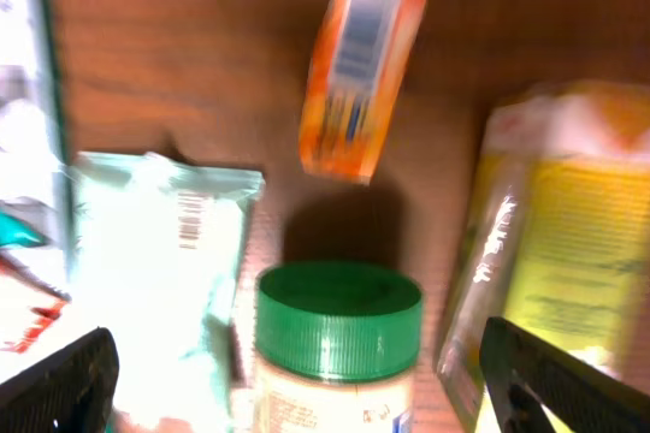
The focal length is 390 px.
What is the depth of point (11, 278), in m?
0.18
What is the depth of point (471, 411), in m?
0.15
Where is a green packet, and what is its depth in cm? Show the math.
Location: (164, 209)
Edges: (72, 279), (232, 300)
Span in pixels = sqrt((232 - 72)^2 + (300 - 279)^2) = 161 px
Actual span ≈ 7.0 cm
Depth = focal length * actual span / span in pixels = 390 * 7.0 / 161 = 17.0 cm
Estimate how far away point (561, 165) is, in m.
0.12
